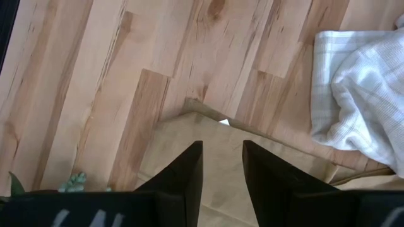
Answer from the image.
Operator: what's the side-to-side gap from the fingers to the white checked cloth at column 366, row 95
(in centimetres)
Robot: 16.8 cm to the right
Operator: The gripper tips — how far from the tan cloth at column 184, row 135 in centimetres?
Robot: ~16.0 cm
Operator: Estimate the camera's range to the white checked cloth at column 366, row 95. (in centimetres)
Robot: ~22.6 cm
